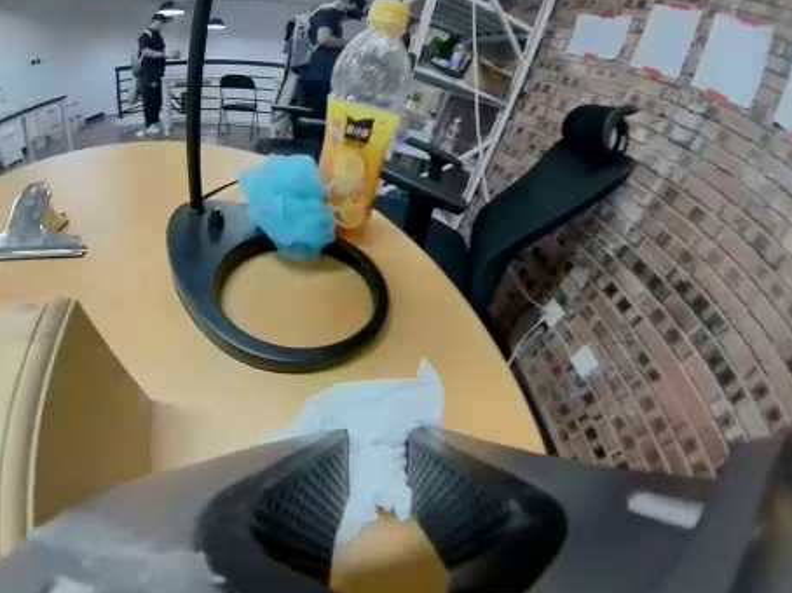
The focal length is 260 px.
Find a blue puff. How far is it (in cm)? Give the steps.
Pixel: (288, 204)
Opposite edges: (249, 221), (326, 195)
Span in pixels = sqrt((326 - 249)^2 + (221 - 195)^2) = 81 px
Actual span: about 6.9 cm
Depth = focal length * actual span / span in pixels = 260 * 6.9 / 81 = 22.1 cm
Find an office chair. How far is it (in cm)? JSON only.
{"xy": [553, 194], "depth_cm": 61.3}
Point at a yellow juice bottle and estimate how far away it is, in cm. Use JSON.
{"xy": [361, 124], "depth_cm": 19.3}
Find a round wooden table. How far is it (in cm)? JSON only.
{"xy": [154, 421], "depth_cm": 10.9}
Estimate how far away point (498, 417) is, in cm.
16.6
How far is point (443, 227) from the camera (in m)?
1.087
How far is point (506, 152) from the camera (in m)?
1.255
